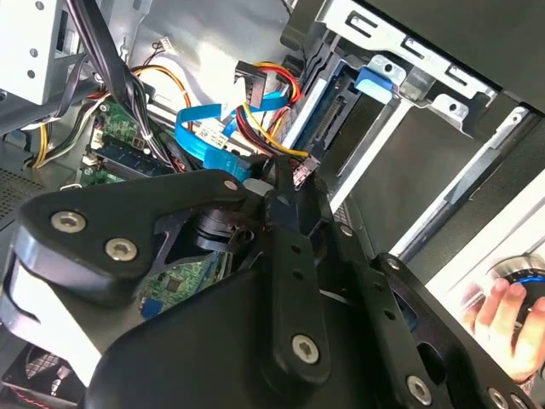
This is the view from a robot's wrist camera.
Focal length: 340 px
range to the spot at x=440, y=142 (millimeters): 213
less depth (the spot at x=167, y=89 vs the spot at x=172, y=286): spot at x=167, y=89
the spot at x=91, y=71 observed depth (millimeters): 262
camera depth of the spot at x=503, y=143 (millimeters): 150
